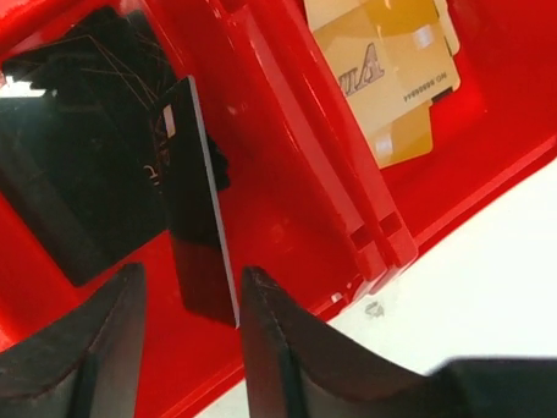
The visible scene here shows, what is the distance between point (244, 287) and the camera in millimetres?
123

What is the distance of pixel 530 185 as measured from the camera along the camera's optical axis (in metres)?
0.32

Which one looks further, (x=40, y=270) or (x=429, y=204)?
(x=429, y=204)

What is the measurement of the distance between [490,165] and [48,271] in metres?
0.20

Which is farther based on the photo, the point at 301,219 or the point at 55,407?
the point at 301,219

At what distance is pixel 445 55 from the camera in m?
0.26

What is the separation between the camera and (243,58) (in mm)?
159

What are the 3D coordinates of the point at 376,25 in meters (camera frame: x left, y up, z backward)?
(-0.042, 0.081, -0.242)

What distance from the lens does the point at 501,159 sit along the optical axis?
9.89 inches

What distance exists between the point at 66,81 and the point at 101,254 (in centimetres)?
7.6

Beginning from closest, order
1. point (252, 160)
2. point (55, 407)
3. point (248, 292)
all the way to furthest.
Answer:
point (55, 407)
point (248, 292)
point (252, 160)

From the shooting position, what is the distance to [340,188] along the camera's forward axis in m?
0.18

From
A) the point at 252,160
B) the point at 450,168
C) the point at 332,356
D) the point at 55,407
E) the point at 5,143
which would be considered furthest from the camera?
the point at 450,168

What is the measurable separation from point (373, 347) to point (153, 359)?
0.427ft

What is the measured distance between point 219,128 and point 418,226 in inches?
3.75

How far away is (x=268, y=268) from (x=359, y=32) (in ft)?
0.37

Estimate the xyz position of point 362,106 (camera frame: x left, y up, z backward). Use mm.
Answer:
(-37, 46, -249)

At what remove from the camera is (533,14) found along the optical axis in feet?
0.75

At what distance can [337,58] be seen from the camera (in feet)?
0.78

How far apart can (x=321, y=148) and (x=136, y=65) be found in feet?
0.30

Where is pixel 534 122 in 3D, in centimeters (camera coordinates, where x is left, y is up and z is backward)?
(-11.4, 3.9, -25.6)

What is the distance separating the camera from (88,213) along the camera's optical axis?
22.2 centimetres

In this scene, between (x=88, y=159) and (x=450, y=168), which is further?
(x=450, y=168)
